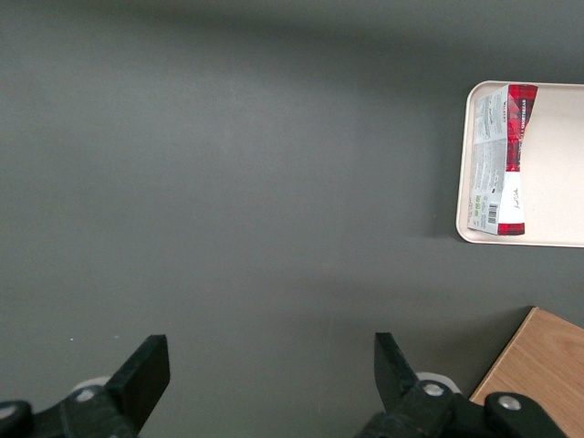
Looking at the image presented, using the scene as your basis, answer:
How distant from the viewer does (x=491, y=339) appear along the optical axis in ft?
2.05

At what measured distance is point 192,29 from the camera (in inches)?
22.69

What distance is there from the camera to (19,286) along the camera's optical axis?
62.6 cm

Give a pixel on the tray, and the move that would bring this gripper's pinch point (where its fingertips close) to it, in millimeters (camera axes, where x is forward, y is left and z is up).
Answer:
[557,164], offset (428, -453, 152)

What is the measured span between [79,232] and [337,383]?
529mm

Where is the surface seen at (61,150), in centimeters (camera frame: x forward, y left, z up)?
(59.9, 39.8, 12.6)

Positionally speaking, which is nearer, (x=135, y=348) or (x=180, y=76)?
(x=180, y=76)

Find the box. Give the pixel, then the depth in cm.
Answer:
[501, 159], 51.5 cm

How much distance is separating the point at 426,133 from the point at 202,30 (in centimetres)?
40.8

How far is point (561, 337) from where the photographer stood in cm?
53.8

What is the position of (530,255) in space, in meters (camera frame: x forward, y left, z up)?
(0.608, -0.408, -0.054)

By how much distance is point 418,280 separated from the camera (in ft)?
2.02

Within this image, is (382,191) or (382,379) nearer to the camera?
(382,379)

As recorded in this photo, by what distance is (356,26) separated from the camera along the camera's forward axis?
57.3 centimetres

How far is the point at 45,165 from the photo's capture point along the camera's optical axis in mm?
603

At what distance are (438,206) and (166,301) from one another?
50.1cm

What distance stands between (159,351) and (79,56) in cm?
63.0

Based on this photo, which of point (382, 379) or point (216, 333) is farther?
point (216, 333)

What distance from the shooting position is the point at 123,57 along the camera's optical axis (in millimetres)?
582
